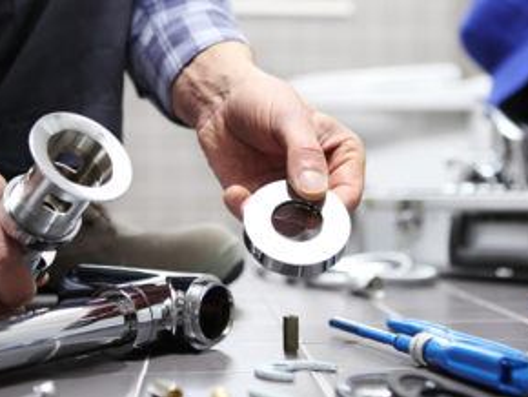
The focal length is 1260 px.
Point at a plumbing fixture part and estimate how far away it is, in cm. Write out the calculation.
Pixel: (60, 184)
Opposite edges: (26, 263), (99, 124)
Apparent size = √((99 − 26)² + (263 − 124)²) = 157 px
True size ≈ 9.0 cm
Depth = focal length × true size ÷ apparent size = 1260 × 9.0 ÷ 157 = 72.2 cm
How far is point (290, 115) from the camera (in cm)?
88.8
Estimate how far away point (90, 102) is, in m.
0.996
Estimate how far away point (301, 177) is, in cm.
83.1
